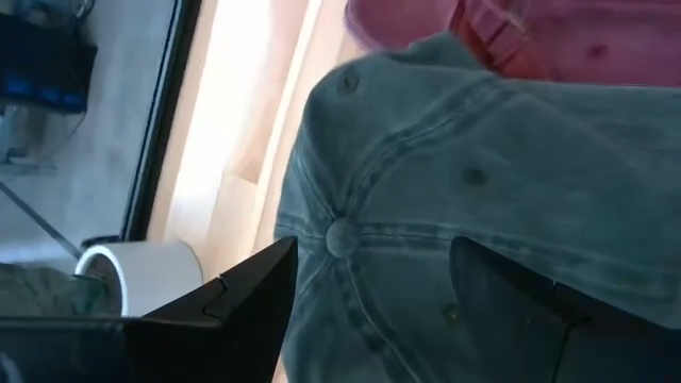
Work out how far the point at (512, 194) is from the crown button near (341, 236). Measure in millimetres. Reply in plain English.
The distance is about 75 millimeters.

The point at (512, 161) and the point at (130, 261): which of them is farther from the lens? Reply in plain English.
Farther: the point at (130, 261)

Need the closer of the point at (432, 28) and the crown button near (341, 236) to the camera. Reply in plain English.
The closer one is the crown button near (341, 236).

Tell me the distance from the viewpoint to the point at (581, 340). Measure in millimetres. Reply in plain English.
The depth is 55 millimeters.

The point at (581, 340) to the point at (512, 161), how far? Measure in millimetres. Reply in plain English.
Around 106 millimeters.

Please compute the straight-line distance between the point at (130, 261) and the point at (432, 28). Measure in millimetres. Reply in plain English.
306 millimeters or so.

